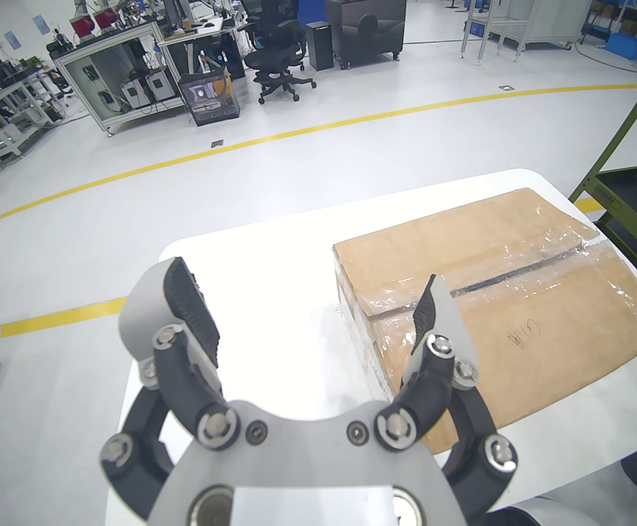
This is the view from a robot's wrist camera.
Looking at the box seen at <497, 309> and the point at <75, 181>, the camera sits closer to the box seen at <497, 309>.
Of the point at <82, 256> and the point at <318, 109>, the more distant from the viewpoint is the point at <318, 109>.
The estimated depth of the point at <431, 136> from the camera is 1.83 m.
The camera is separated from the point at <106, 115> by 2.55 m.
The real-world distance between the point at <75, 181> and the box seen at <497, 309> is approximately 3.25 m.
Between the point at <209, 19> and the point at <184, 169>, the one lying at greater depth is the point at <209, 19>.
